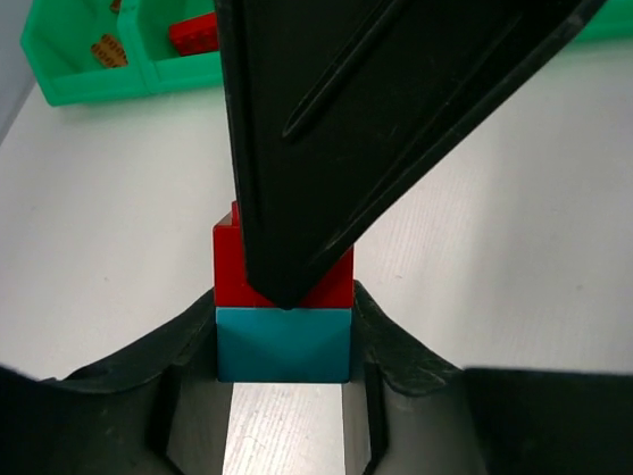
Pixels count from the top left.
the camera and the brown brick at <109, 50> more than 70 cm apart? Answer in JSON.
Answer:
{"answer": false}
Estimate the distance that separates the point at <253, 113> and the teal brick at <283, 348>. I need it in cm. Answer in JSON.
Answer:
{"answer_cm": 5.7}
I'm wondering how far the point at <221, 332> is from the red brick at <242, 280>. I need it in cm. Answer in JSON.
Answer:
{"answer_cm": 1.4}
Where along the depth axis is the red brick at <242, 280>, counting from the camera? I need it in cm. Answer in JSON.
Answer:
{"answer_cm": 10.3}
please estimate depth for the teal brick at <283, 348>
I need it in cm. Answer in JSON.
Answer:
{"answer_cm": 10.8}
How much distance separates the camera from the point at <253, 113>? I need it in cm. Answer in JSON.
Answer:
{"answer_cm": 8.0}
